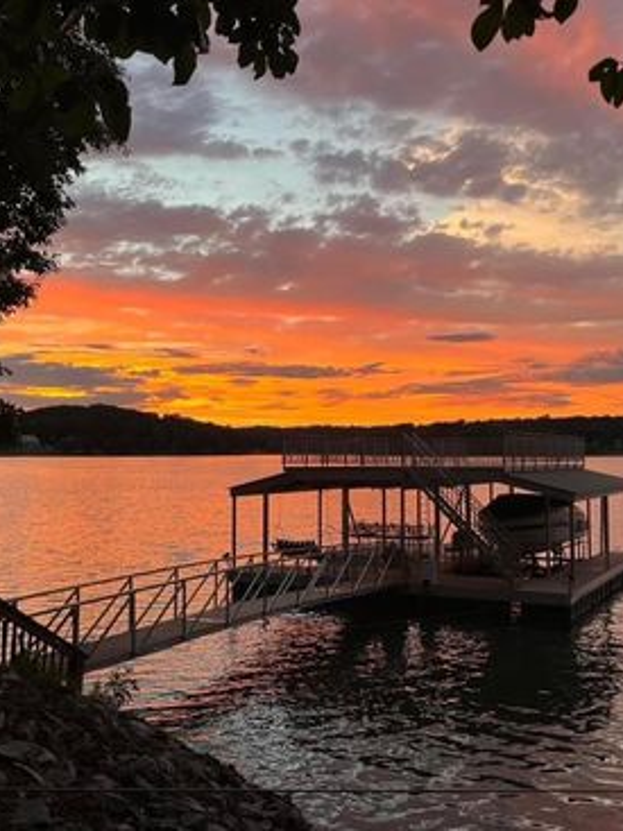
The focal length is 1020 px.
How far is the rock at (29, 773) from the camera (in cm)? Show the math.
Edges: (17, 761), (44, 788)
Physical size ≈ 32.9 cm
Size in the image = sqrt((44 - 17)^2 + (788 - 761)^2) = 38 px
Depth = focal length * physical size / size in the image = 1020 * 32.9 / 38 = 883.1 cm
